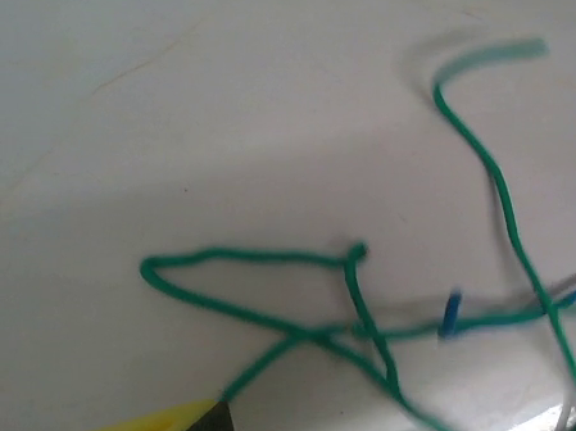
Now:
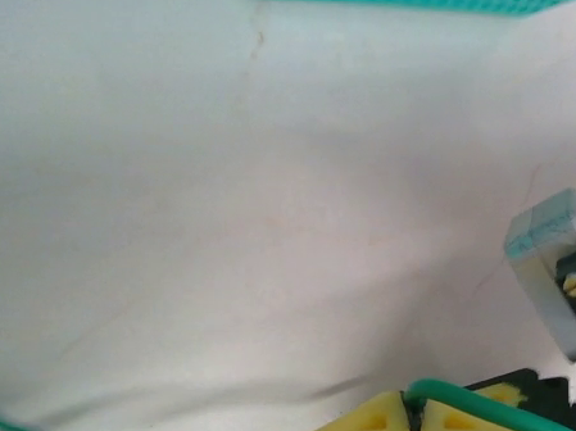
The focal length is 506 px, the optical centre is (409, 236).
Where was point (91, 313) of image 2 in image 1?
[117, 55]
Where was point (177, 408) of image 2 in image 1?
[214, 174]
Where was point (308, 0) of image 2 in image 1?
out of view
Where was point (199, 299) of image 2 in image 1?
[241, 53]
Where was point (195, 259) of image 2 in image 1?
[236, 7]
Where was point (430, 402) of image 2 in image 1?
on the gripper
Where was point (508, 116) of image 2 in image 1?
out of view
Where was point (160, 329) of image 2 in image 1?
[195, 82]
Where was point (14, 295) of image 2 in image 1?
[33, 25]
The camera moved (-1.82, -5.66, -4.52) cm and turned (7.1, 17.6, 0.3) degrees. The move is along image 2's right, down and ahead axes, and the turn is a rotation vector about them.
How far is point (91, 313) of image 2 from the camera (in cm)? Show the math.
In image 1: (117, 55)
Lens distortion: small
With the camera's turn undone = (117, 55) rotated by (-7.1, -17.6, -0.3) degrees = (-125, 87)
Parallax in y = 87 - 313 = -226 px
Pixels from centre = 87 - 236 = -149 px
Depth = (focal length * move down - pixels from centre * move ahead) / parallax = (506 * (-5.66) - (-149) * (-4.52)) / (-226) = (-2863.96 - 673.48) / (-226) = -3537.44 / (-226) = 15.7 cm
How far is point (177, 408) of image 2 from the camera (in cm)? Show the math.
In image 1: (214, 174)
Lens distortion: small
With the camera's turn undone = (214, 174) rotated by (-7.1, -17.6, -0.3) degrees = (6, 233)
Parallax in y = 233 - 408 = -175 px
Pixels from centre = 233 - 236 = -3 px
Depth = (focal length * move down - pixels from centre * move ahead) / parallax = (506 * (-5.66) - (-3) * (-4.52)) / (-175) = (-2863.96 - 13.56) / (-175) = -2877.52 / (-175) = 16.4 cm
